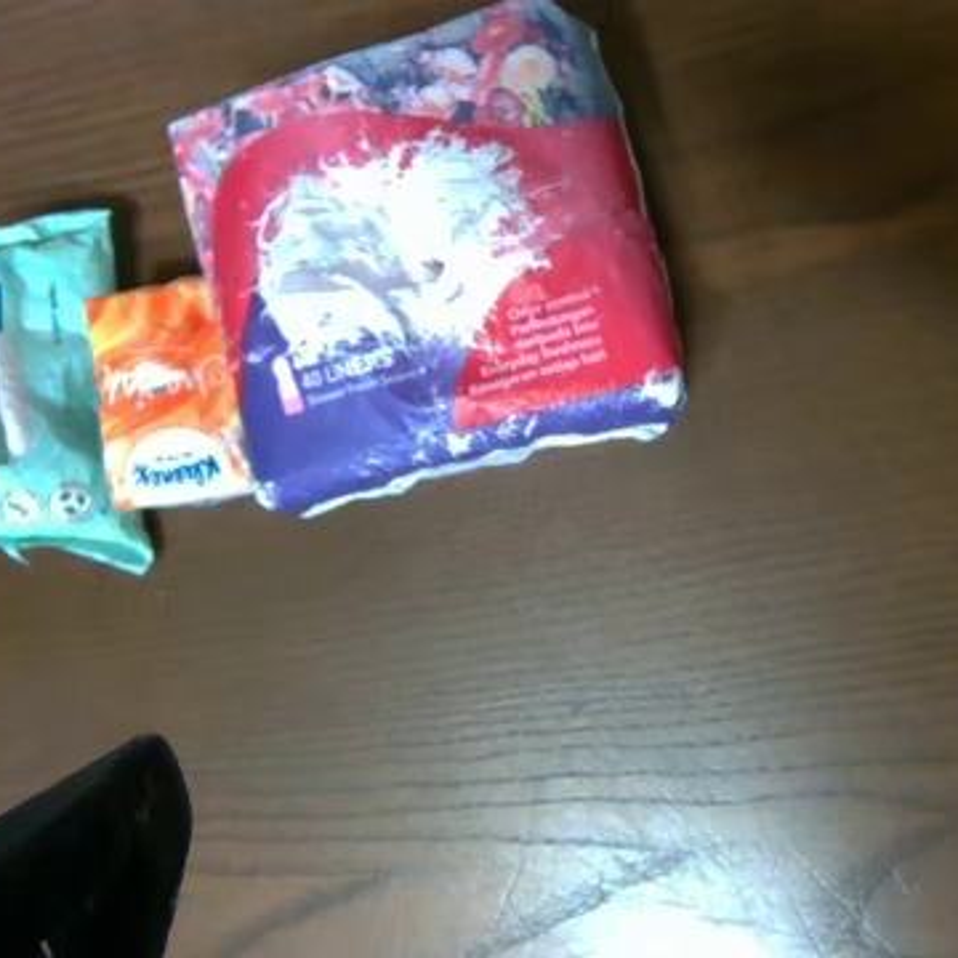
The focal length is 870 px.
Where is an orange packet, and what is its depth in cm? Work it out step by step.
Position in the image: (174, 461)
Endpoints: (145, 292), (184, 504)
Size in the image = sqrt((184 - 145)^2 + (504 - 292)^2) = 216 px
Physical size: about 7.0 cm
Distance from the camera = focal length * physical size / size in the image = 870 * 7.0 / 216 = 28.2 cm
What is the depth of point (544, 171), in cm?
22.9
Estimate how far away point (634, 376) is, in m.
0.23
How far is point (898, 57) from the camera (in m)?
0.27
